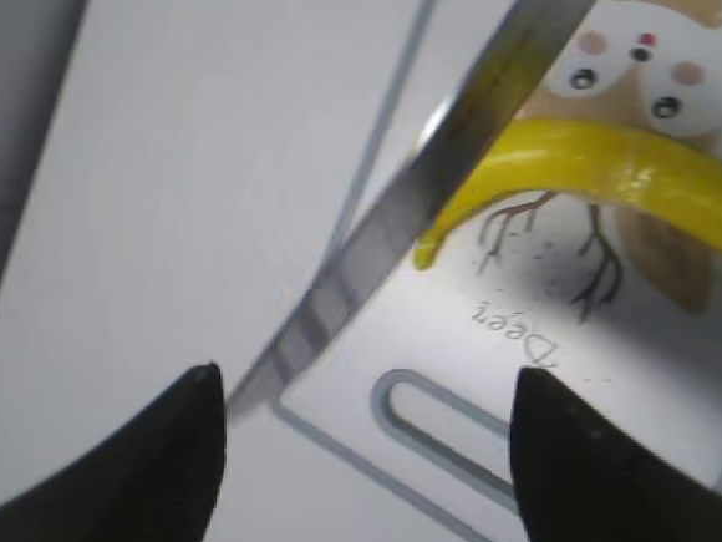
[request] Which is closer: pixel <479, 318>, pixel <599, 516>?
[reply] Pixel <599, 516>.
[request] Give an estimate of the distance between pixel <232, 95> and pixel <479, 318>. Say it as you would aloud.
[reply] Nineteen centimetres.
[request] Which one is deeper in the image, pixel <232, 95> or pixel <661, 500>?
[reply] Pixel <232, 95>.
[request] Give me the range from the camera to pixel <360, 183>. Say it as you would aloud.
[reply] Thirty-three centimetres.
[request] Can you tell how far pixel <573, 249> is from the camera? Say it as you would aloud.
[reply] Thirty centimetres.
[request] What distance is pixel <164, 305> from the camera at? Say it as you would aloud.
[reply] Thirty-nine centimetres.
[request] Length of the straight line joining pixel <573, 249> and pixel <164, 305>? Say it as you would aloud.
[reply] Twenty-five centimetres.
